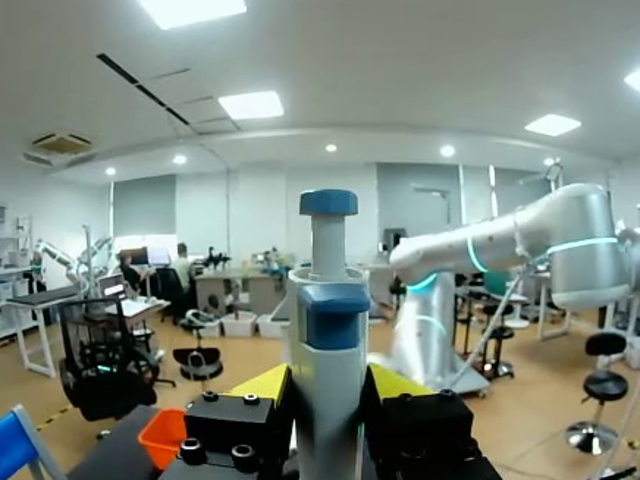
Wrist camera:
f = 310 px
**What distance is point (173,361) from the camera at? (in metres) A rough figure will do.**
It's 2.8 m away.

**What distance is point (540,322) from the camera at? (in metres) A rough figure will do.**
It's 2.9 m away.

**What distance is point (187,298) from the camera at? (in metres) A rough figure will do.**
It's 4.4 m away.

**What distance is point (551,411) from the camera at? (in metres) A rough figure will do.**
It's 1.5 m away.

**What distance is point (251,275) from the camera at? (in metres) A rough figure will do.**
It's 4.0 m away.

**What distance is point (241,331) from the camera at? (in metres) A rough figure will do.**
It's 3.7 m away.

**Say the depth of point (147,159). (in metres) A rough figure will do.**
The depth is 4.2 m.

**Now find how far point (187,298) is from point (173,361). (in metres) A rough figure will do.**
About 1.7 m apart.

